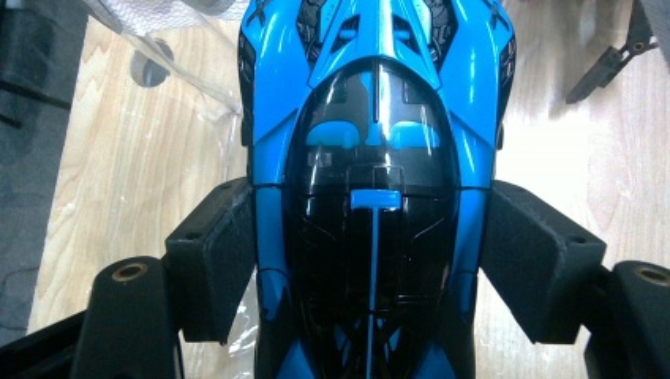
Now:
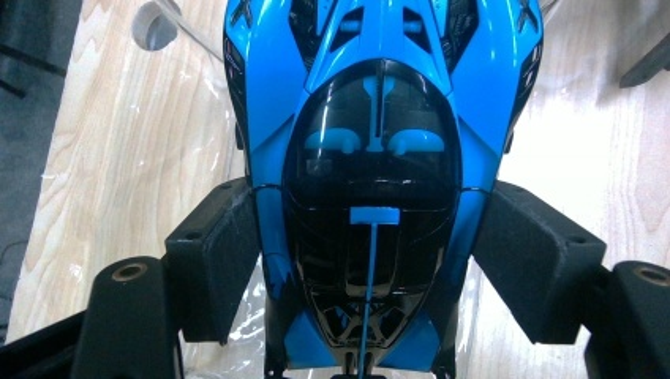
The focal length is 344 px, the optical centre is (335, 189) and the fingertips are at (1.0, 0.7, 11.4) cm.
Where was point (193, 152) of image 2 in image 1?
[191, 179]
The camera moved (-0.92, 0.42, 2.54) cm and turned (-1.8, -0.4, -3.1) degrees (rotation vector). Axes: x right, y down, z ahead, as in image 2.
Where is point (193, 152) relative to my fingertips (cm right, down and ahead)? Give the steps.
In image 1: (191, 179)
Lens distortion: small
Corrected for the turn = (191, 179) rotated by (1.8, 0.4, 3.1) degrees = (195, 161)
Disparity in y = 161 - 152 = 9 px, too small to triangulate
Depth ≈ 28.4 cm
Right of the camera = (x - centre x) * depth / focal length = (193 - 335) * 28.4 / 344 = -11.7 cm
Down from the camera = (y - centre y) * depth / focal length = (152 - 189) * 28.4 / 344 = -3.1 cm
From the fingertips = (right, down, depth) - fingertips = (-11.7, -3.1, 28.4) - (1.0, 0.7, 11.4) = (-12.7, -3.8, 17.0) cm
Between the fingers? no
